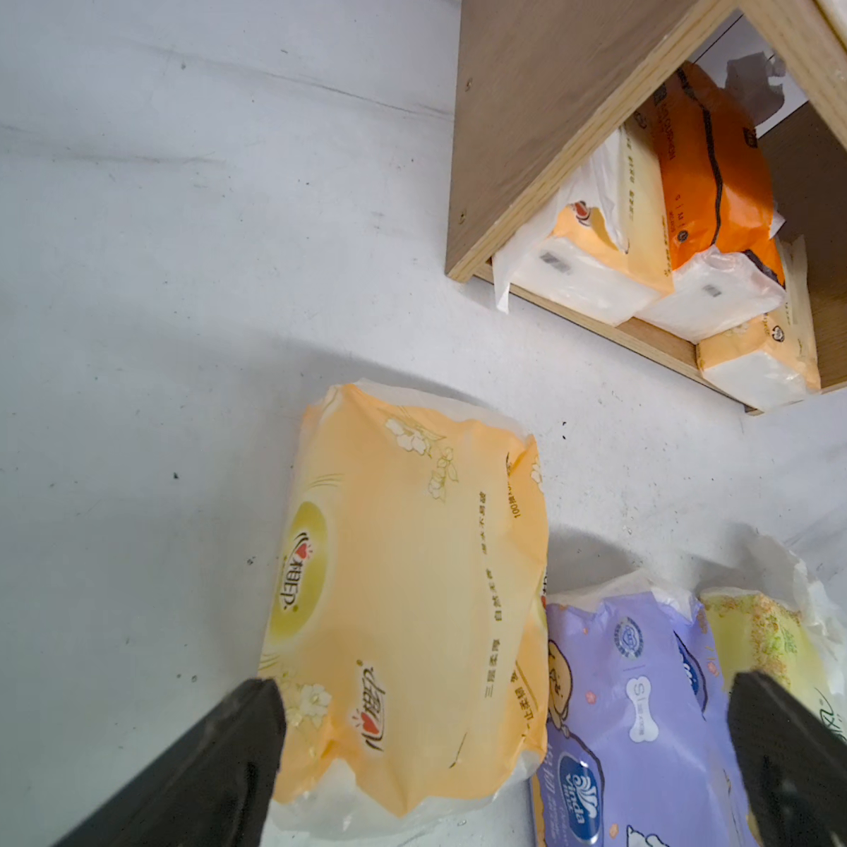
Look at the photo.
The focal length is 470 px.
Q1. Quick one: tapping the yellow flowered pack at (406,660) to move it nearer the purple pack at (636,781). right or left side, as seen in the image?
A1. left

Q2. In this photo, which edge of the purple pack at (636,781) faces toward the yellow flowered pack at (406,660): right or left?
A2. left

